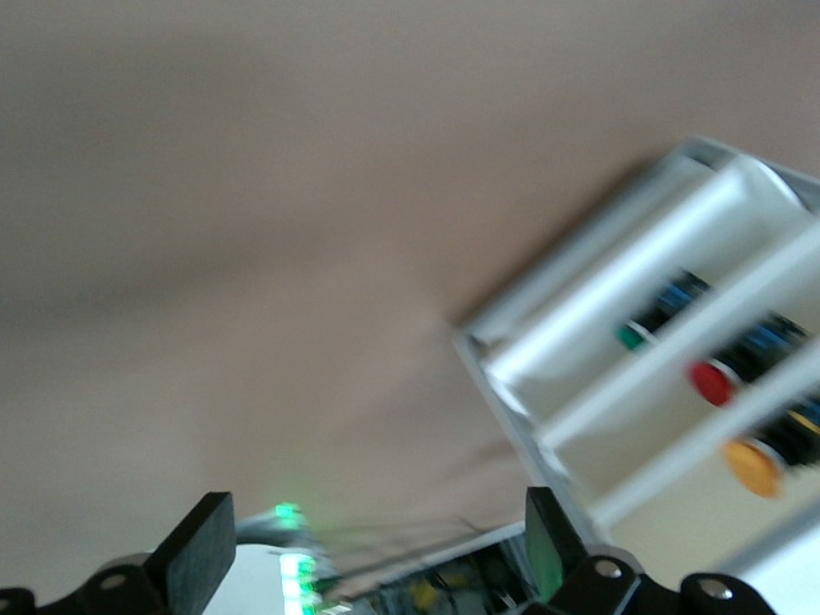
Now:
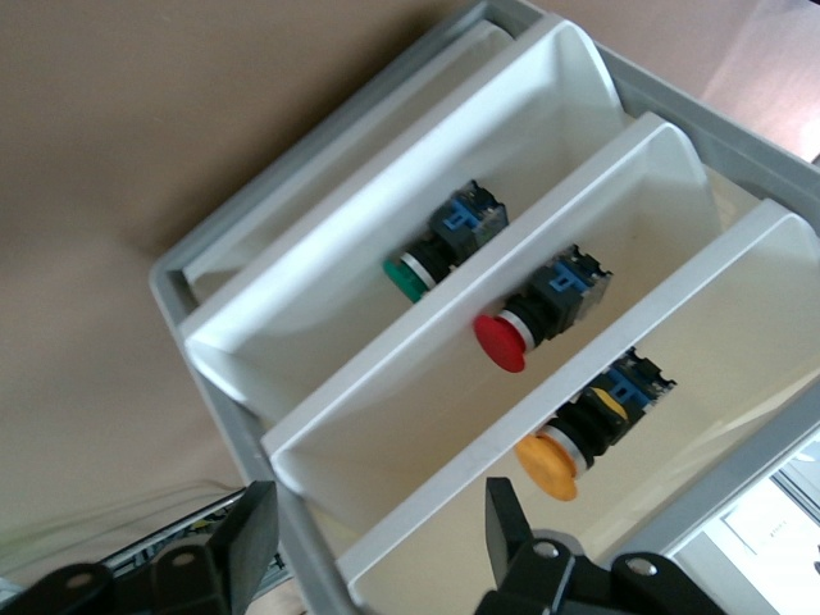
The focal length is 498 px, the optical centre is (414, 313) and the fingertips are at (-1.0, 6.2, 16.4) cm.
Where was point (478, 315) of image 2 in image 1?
[693, 364]
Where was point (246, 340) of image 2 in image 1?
[522, 380]
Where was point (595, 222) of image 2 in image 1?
[790, 296]
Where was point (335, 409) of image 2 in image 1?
[587, 425]
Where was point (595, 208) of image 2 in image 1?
[788, 283]
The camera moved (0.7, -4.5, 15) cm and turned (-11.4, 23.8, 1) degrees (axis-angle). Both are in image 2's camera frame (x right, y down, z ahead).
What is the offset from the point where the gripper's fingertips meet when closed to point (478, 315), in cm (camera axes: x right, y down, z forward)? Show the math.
Same point in image 1: (693, 364)
Lens distortion: small
Without the rotation = (693, 364) rotated by (11.4, -23.8, -1) degrees = (461, 260)
Shift in y = 260 - 315 = -55 px
Pixels from centre = 260 - 313 = -53 px
Depth = (focal length · move down - pixels from centre · move ahead) / shift = (498 · (-4.5) - (-53) · 15) / (-55) = (-2241 - (-795)) / (-55) = -1446 / (-55) = 26.3 cm
Right of the camera = (x - centre x) · depth / focal length = (478 - 414) · 26.3 / 498 = 3.4 cm
Down from the camera = (y - centre y) · depth / focal length = (315 - 313) · 26.3 / 498 = 0.1 cm
Offset = (right, down, depth) - fingertips = (3.4, 0.1, 26.3) - (-1.0, 6.2, 16.4) = (4.4, -6.1, 9.9) cm
If I closed now, would that point be between the fingertips? no
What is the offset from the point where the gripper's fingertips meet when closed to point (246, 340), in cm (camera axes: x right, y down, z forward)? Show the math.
Same point in image 1: (522, 380)
Lens distortion: small
Without the rotation = (522, 380) rotated by (11.4, -23.8, -1) degrees = (312, 279)
Shift in x = 312 - 246 = 66 px
Pixels from centre = 312 - 414 = -102 px
Depth = (focal length · move right - pixels from centre · move ahead) / shift = (498 · 0.7 - (-102) · 15) / 66 = (348.6 - (-1530)) / 66 = 1878.6 / 66 = 28.5 cm
Right of the camera = (x - centre x) · depth / focal length = (246 - 414) · 28.5 / 498 = -9.6 cm
Down from the camera = (y - centre y) · depth / focal length = (340 - 313) · 28.5 / 498 = 1.5 cm
Offset = (right, down, depth) - fingertips = (-9.6, 1.5, 28.5) - (-1.0, 6.2, 16.4) = (-8.6, -4.7, 12.1) cm
If I closed now, would that point be between the fingertips? no
